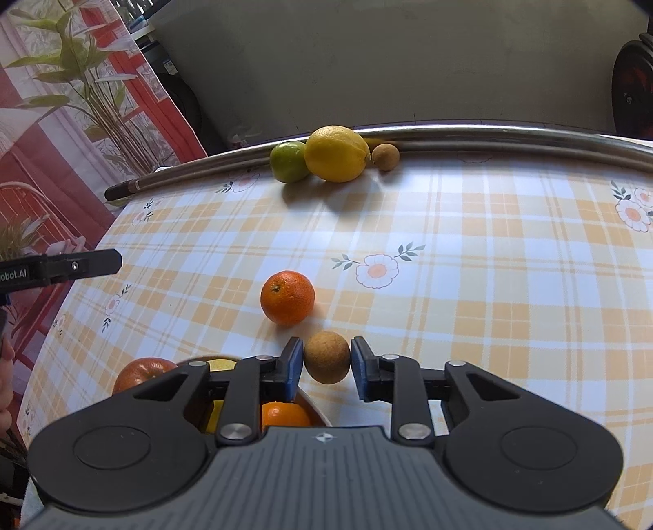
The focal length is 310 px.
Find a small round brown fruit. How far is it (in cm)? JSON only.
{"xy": [327, 357], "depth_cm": 12.3}
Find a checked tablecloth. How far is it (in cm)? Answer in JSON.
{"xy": [469, 285], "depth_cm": 18.6}
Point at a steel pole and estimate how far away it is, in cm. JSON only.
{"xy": [510, 138], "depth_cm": 23.2}
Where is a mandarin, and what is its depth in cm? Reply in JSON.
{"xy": [288, 297], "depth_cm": 19.6}
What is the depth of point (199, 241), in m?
0.32
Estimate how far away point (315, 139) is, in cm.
26.9
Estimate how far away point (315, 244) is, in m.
0.26
